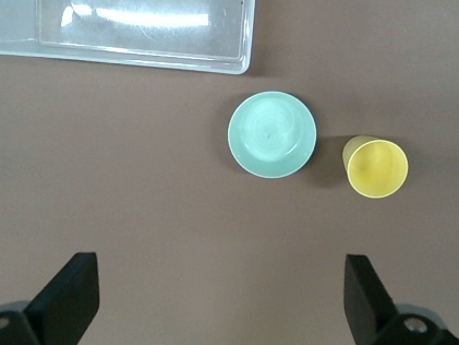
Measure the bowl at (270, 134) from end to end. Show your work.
Real size ~ 12.5 cm
Opposite edges: (228, 135), (316, 135)
Size in pixels = 316 - 228 = 88 px
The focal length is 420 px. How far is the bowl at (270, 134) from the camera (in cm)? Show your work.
Depth = focal length * real size / size in pixels = 420 * 12.5 / 88 = 59.7 cm
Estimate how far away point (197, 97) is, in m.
0.61
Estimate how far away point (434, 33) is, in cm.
58.9
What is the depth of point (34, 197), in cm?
63.9
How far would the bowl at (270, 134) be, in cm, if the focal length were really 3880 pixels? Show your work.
Depth = focal length * real size / size in pixels = 3880 * 12.5 / 88 = 551.1 cm
